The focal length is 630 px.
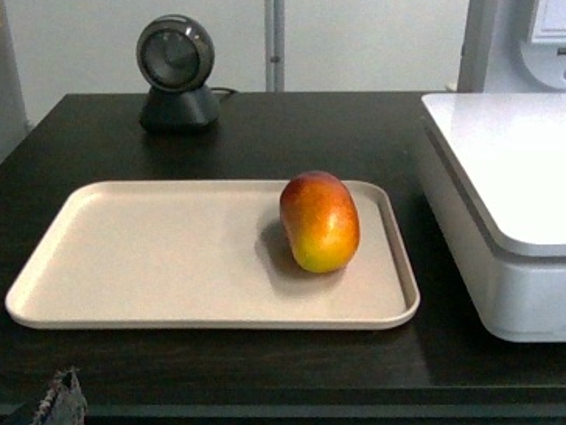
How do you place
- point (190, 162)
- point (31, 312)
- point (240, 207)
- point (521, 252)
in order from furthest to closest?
point (190, 162)
point (240, 207)
point (31, 312)
point (521, 252)

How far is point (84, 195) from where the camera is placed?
59.7 cm

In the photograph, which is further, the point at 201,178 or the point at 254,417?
the point at 201,178

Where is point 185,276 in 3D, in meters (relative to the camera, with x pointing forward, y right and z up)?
(0.489, -0.076, -0.050)

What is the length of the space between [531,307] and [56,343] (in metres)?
0.313

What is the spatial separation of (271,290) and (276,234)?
82 millimetres

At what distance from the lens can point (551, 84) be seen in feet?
2.205

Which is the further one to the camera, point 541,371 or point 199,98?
point 199,98

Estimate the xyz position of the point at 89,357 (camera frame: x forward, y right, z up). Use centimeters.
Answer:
(41.5, -13.0, -9.7)

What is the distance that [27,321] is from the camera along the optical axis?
1.419ft

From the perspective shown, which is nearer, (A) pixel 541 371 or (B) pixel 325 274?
(A) pixel 541 371

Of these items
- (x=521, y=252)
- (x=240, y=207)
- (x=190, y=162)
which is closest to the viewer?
(x=521, y=252)

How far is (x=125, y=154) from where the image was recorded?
69.9 cm

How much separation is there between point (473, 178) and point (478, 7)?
12.85 inches

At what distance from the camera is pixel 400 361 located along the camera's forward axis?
0.407 m

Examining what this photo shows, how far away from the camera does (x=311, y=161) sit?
68.3 centimetres

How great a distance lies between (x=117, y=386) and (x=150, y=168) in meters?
0.323

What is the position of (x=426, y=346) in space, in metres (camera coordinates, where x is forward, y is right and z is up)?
(0.420, 0.097, -0.090)

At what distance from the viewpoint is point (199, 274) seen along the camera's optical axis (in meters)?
0.491

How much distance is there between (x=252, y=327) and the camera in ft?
1.417

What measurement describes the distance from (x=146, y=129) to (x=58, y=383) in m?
0.694

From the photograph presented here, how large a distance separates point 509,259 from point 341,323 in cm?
11.8

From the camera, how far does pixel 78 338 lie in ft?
1.412
